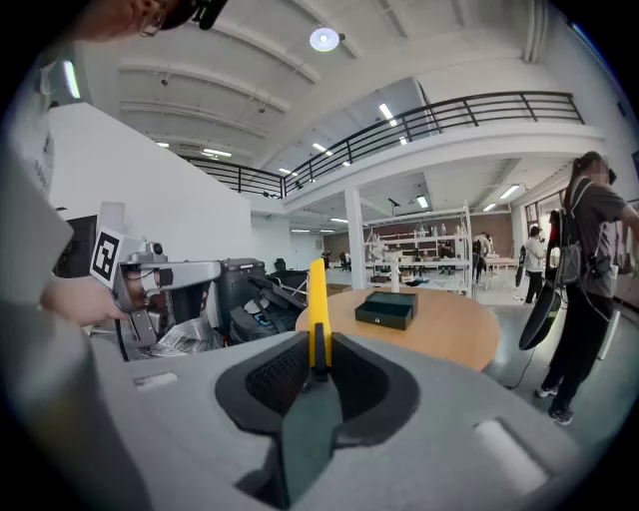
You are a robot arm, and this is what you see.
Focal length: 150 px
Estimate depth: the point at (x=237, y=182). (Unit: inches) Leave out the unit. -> 144.8
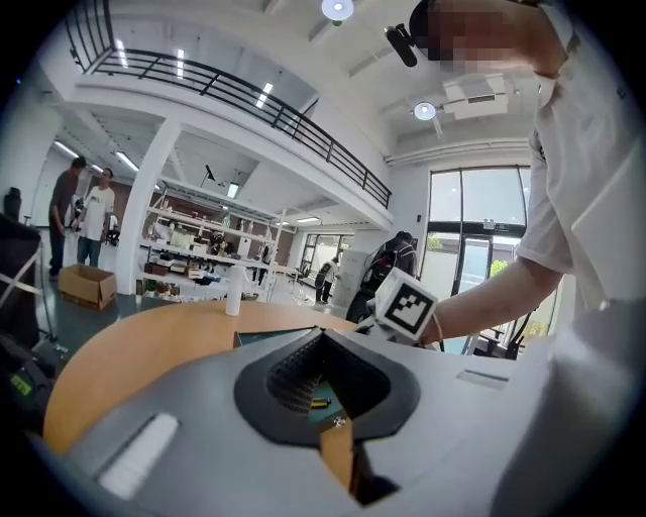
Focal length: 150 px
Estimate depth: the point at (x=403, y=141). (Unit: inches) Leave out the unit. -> 157.4
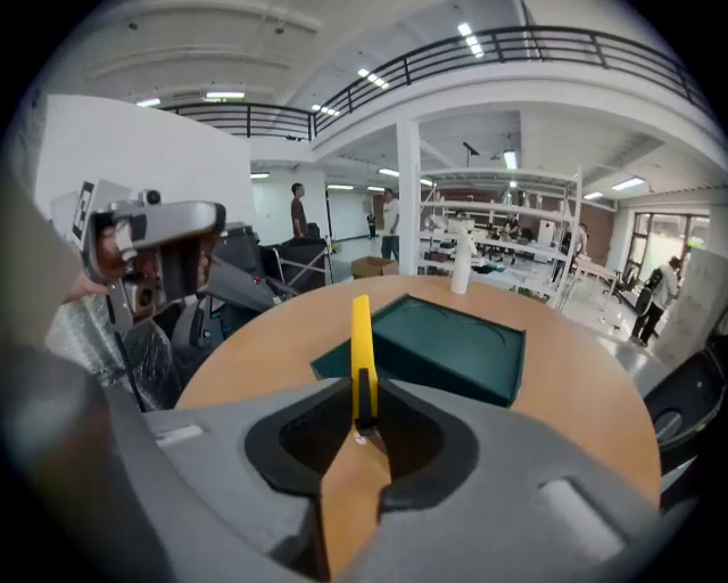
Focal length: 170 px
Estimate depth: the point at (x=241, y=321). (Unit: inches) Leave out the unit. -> 21.6
